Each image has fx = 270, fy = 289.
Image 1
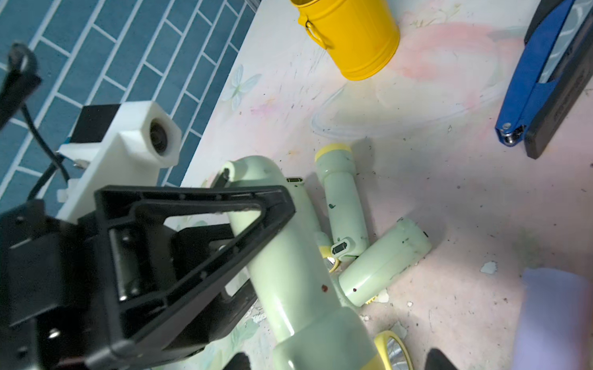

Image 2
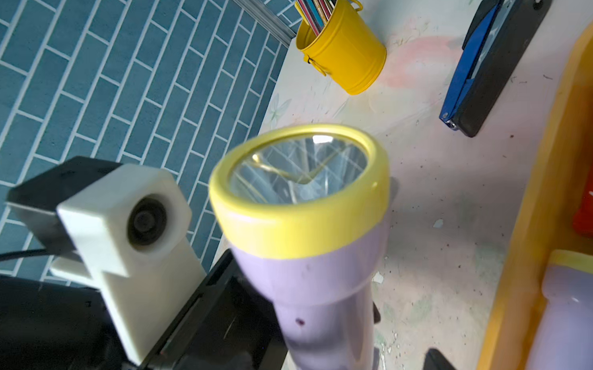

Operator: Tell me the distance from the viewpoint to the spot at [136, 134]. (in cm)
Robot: 69.5
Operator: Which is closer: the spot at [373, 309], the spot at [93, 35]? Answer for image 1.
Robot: spot at [373, 309]
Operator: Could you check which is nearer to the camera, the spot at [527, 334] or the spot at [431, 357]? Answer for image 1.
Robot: spot at [431, 357]
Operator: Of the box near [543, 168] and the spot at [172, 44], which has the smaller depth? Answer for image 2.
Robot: box near [543, 168]
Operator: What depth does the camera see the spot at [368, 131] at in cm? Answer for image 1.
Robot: 33.5
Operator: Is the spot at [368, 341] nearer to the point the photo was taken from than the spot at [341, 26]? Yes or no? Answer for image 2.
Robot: yes
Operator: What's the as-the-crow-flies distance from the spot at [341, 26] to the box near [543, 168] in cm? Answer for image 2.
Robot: 32.4
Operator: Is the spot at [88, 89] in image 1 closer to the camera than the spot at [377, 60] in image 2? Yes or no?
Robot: no
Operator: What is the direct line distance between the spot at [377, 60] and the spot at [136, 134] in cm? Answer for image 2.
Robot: 57.1
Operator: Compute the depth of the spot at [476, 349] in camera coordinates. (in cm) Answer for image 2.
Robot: 20.9
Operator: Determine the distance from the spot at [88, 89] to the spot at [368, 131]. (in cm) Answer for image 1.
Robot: 50.9
